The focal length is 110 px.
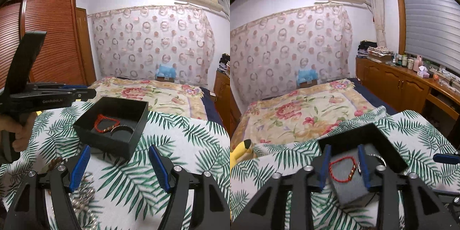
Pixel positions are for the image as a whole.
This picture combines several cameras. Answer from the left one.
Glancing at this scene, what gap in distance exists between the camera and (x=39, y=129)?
0.319 metres

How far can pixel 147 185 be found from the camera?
0.481 feet

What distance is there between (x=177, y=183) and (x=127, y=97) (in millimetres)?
1003

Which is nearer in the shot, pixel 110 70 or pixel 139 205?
pixel 139 205

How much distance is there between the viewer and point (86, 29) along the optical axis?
1.713 m

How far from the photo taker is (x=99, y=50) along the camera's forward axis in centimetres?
199.0

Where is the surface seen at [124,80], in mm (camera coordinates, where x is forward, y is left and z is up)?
(1412, -119, 467)

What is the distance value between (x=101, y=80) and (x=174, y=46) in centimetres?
137.1

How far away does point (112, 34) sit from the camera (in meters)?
1.680

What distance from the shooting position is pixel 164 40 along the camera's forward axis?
54.88 inches

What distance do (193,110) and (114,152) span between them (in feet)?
2.748

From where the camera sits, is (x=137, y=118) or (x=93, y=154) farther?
(x=137, y=118)

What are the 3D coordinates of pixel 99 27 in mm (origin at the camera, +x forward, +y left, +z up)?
(1677, 336, 1779)

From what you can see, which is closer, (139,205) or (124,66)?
(139,205)

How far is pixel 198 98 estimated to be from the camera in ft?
2.825

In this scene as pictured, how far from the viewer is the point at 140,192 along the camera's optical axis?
0.458 feet

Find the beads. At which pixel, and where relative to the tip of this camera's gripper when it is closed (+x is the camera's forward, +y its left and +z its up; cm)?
(83, 193), offset (2.1, 6.4, -9.3)

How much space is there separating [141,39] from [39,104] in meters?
2.043
